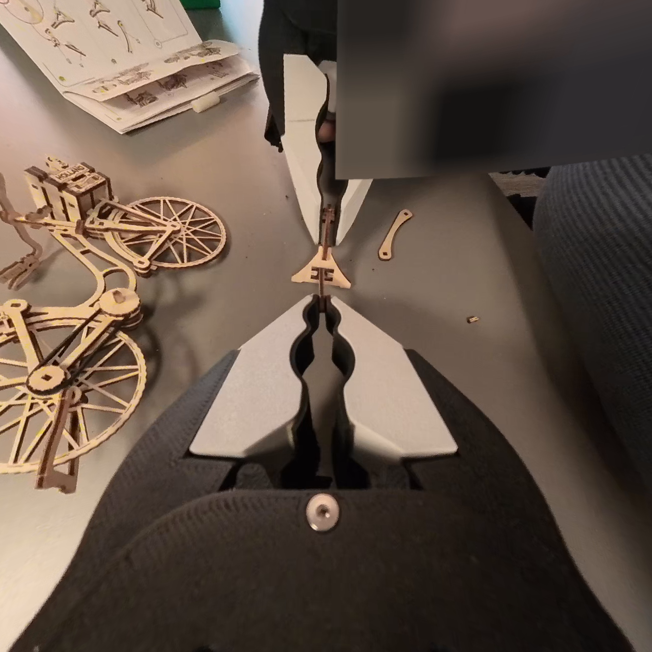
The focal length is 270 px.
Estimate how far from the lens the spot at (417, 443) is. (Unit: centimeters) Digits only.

6.6

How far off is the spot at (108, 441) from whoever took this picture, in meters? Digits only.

0.136

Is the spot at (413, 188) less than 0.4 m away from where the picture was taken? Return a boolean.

true

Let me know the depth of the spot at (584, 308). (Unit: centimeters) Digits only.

16.0

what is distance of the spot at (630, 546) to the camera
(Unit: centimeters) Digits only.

13.5

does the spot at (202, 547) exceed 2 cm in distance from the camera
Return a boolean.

true

